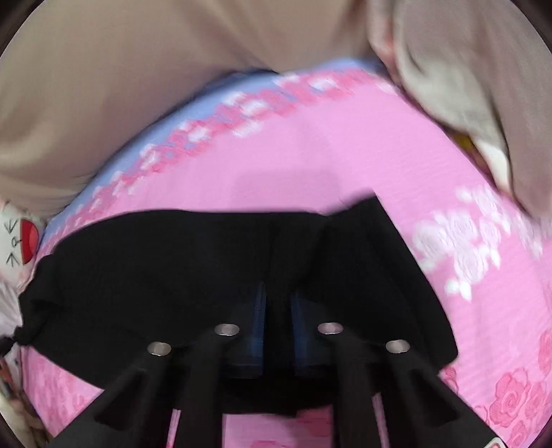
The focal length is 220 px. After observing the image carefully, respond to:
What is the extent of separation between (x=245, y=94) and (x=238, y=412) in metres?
0.362

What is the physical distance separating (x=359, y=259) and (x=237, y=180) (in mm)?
128

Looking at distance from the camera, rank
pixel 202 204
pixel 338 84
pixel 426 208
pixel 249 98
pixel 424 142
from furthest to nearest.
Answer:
pixel 249 98
pixel 338 84
pixel 202 204
pixel 424 142
pixel 426 208

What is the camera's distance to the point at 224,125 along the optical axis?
0.263 m

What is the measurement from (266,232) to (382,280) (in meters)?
0.079

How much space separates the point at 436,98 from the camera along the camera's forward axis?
153 millimetres

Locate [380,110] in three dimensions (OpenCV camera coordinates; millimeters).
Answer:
(104, -115, 182)

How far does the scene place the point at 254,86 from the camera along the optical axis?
0.293 m

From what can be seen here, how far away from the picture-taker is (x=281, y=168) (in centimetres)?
18.3

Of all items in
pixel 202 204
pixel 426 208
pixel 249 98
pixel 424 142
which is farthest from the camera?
pixel 249 98

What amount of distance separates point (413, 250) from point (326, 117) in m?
0.155

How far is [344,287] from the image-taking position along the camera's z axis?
0.113 meters

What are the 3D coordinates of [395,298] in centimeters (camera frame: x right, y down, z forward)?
(6.4, 3.9, 10.1)

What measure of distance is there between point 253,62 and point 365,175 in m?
0.301

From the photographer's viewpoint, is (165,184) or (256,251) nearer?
(256,251)

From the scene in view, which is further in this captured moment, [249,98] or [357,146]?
[249,98]

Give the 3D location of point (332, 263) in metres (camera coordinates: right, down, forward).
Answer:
(0.033, 0.023, 0.123)

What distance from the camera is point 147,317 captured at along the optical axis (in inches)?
4.82

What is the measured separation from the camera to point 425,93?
0.160m

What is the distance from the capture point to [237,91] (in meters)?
0.304

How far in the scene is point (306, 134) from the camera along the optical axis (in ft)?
0.643

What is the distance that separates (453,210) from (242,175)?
175 mm
